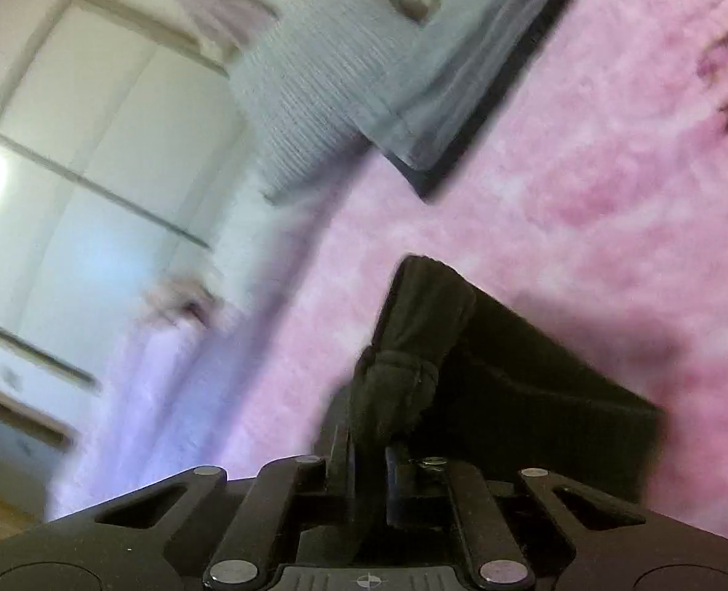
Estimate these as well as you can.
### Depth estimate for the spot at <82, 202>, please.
2.12 m.

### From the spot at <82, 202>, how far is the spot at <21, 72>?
0.95 m.

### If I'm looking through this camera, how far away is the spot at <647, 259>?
0.22 m.

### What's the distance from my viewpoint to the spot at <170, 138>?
2.25 m.

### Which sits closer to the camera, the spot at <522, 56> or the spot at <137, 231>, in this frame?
The spot at <522, 56>.

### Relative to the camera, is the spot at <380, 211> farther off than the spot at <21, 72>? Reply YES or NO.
NO.

